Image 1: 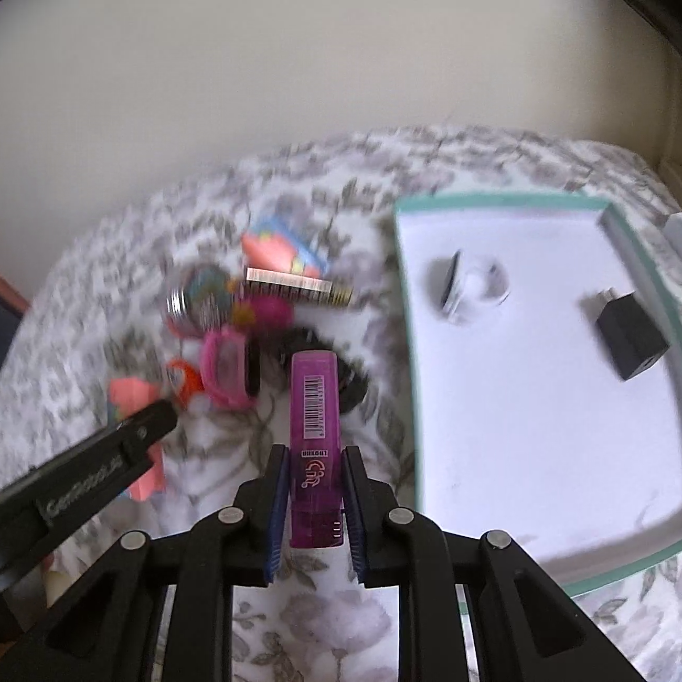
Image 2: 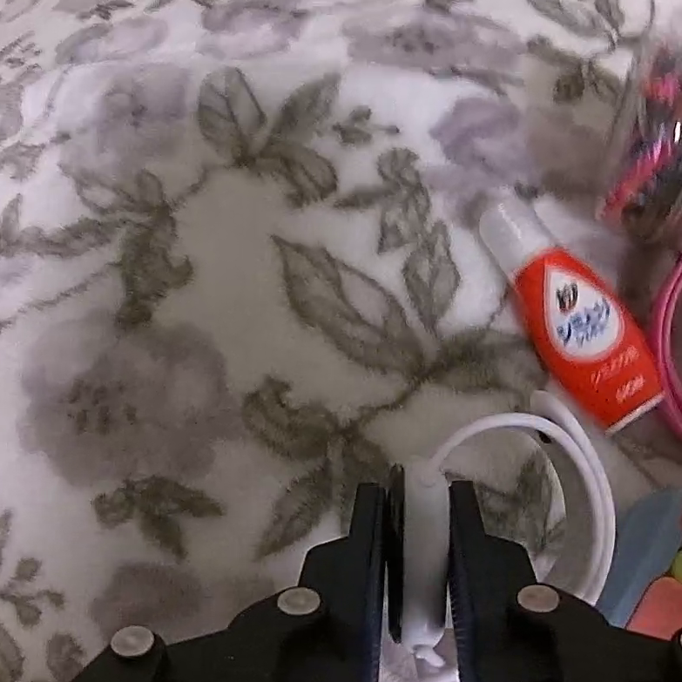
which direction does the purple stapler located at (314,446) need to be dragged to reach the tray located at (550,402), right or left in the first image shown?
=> right
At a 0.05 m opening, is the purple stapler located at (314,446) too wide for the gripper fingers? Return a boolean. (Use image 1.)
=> false
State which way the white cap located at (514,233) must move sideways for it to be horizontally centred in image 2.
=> left
